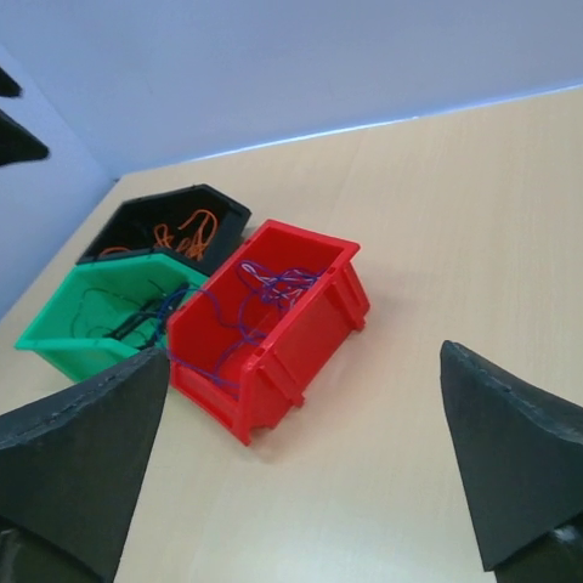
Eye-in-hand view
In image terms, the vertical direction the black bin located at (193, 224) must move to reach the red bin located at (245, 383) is down.
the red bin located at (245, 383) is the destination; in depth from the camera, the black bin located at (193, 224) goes closer
